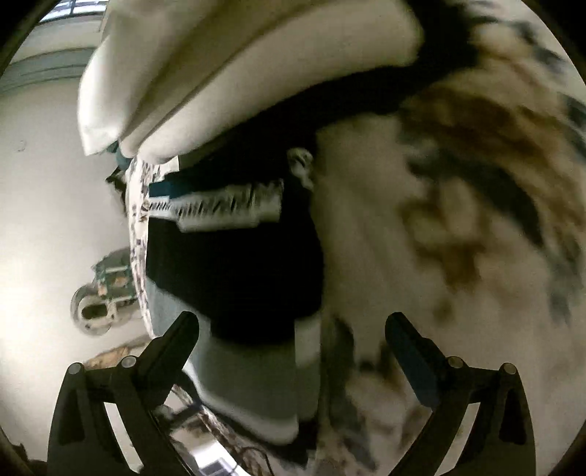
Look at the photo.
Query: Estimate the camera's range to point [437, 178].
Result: Approximately 0.08 meters
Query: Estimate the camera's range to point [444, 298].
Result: Approximately 0.09 meters
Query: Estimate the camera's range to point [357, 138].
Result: Approximately 0.10 meters
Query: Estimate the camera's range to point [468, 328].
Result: Approximately 0.08 meters
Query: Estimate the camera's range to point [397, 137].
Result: Approximately 0.09 meters
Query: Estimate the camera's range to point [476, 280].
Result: Approximately 0.08 meters
